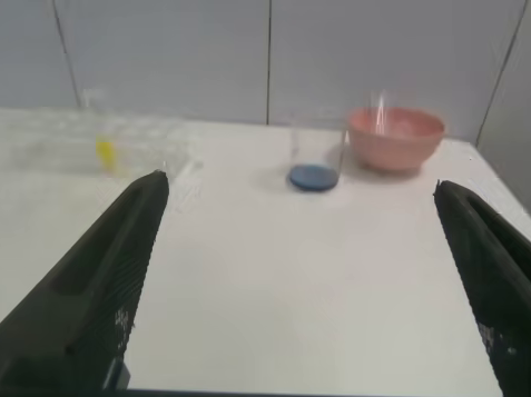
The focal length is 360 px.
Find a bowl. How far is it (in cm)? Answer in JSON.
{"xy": [396, 149], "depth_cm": 50.0}
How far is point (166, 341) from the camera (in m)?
0.297
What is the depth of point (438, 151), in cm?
63.0
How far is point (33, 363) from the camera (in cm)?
6.2
